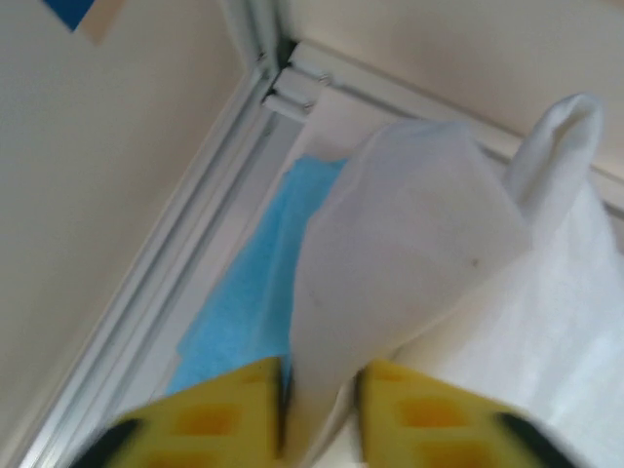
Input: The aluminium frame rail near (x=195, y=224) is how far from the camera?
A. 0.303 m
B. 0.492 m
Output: A
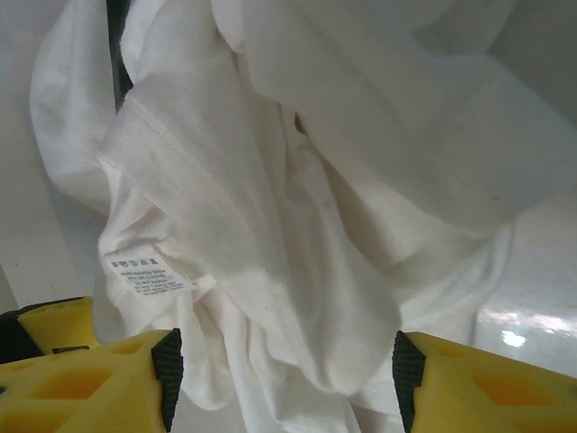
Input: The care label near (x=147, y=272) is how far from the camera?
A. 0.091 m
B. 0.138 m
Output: B
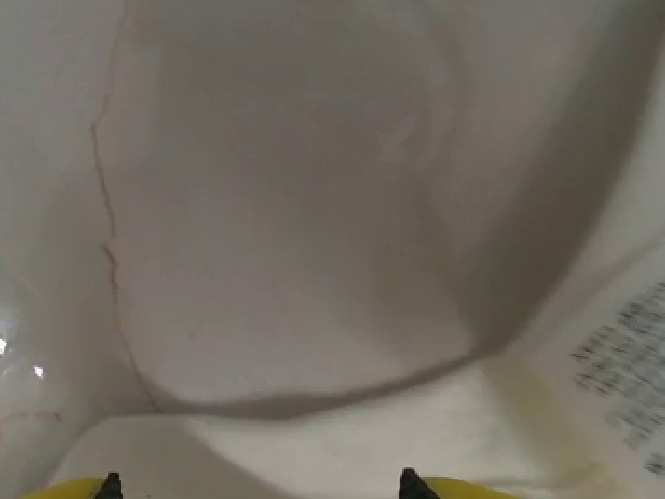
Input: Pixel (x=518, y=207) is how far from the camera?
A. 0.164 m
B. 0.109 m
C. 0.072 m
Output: B
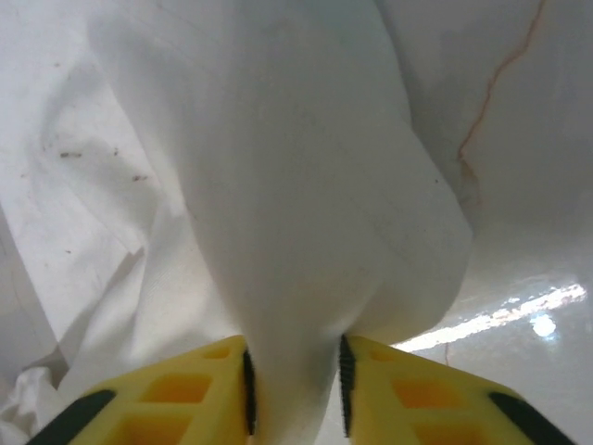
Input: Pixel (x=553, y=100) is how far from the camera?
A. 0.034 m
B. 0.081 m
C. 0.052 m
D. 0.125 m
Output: B
